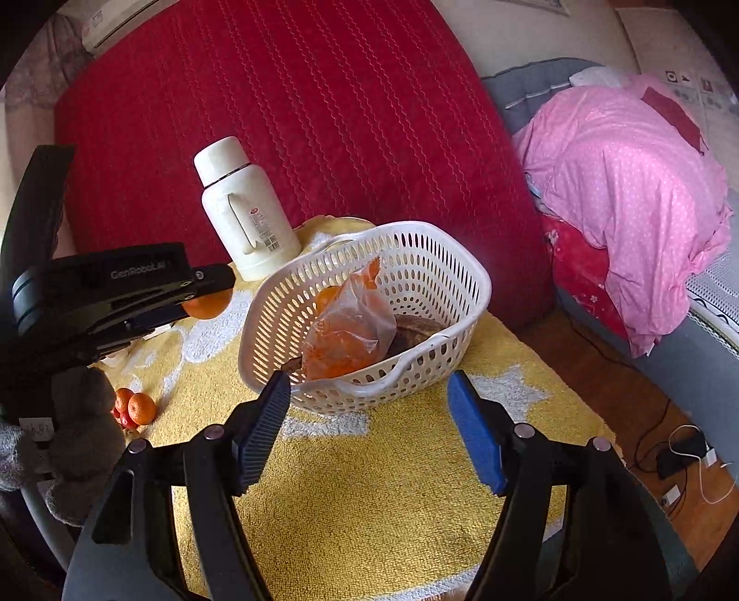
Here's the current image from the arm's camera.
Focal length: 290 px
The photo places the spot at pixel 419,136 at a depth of 81.1 cm.
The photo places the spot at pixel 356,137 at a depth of 79.5 cm.
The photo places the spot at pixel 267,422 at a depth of 8.9 cm.
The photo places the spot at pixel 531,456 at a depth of 6.1 cm.
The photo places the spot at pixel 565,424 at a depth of 13.2 cm.
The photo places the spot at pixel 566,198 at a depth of 80.7 cm.
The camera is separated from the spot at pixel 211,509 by 4.5 cm.
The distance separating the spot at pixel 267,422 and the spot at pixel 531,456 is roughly 8.6 cm.
